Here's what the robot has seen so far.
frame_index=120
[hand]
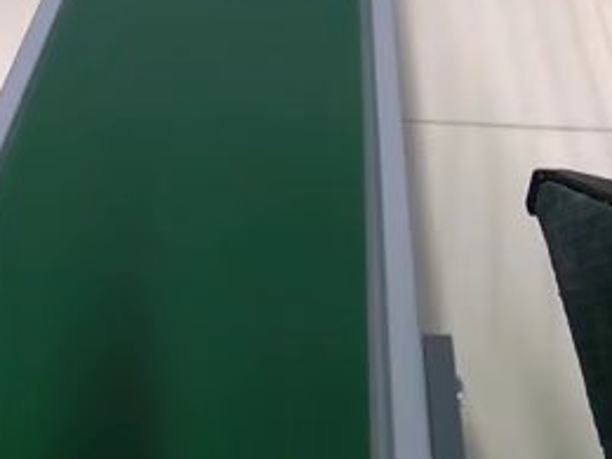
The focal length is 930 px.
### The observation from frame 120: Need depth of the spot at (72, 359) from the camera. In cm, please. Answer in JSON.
{"result_cm": 16.0}

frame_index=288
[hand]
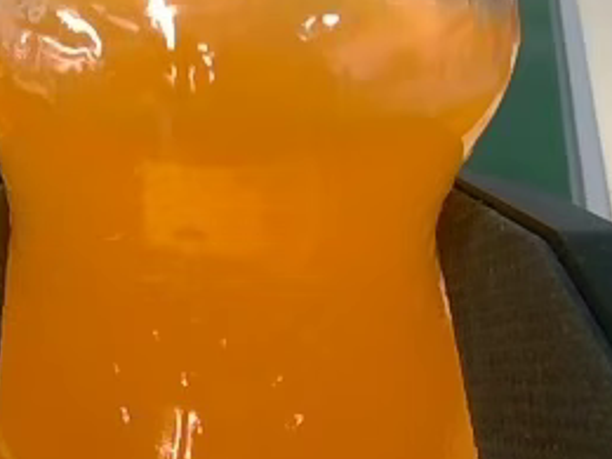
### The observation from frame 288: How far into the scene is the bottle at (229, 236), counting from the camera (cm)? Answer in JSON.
{"result_cm": 9.0}

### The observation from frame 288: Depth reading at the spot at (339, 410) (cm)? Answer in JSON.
{"result_cm": 10.0}

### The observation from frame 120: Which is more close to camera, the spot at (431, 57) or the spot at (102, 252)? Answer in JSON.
{"result": "spot at (102, 252)"}

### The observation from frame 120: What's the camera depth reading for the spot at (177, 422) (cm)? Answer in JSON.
{"result_cm": 15.4}

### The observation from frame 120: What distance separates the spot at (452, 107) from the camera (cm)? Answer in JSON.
{"result_cm": 33.1}

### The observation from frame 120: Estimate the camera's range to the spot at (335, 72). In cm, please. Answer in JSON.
{"result_cm": 22.0}

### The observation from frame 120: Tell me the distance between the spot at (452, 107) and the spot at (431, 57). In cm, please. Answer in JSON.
{"result_cm": 3.1}

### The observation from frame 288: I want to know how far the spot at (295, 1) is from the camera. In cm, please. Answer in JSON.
{"result_cm": 8.4}

